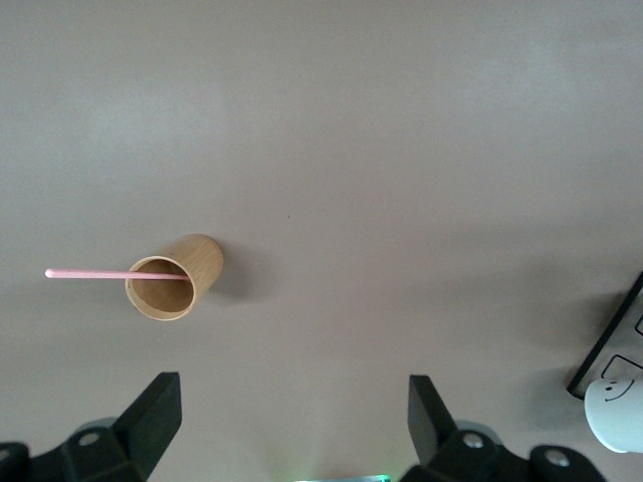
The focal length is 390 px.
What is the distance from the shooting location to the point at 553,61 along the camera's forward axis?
50.6cm

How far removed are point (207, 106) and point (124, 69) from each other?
0.119m

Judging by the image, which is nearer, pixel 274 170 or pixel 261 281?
pixel 274 170

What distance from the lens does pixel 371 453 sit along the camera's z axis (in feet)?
2.108

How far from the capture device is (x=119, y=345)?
0.600 metres

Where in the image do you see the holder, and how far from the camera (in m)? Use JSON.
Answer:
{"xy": [173, 278], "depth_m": 0.519}

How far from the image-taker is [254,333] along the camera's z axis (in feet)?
1.950

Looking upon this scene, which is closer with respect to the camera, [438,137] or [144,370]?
[438,137]

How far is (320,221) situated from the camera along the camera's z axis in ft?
1.820

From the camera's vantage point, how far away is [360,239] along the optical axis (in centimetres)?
56.0

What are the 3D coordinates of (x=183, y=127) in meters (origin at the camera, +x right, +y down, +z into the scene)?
(-0.191, -0.157, 0.527)

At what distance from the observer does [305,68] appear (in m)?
0.510

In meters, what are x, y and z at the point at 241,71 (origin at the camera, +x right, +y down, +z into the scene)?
(-0.109, -0.226, 0.511)

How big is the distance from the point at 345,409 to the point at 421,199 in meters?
0.353

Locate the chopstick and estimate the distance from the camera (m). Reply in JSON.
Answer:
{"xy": [101, 273], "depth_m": 0.397}

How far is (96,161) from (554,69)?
63.1 cm

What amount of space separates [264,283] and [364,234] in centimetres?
16.3

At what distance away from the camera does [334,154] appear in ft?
1.752
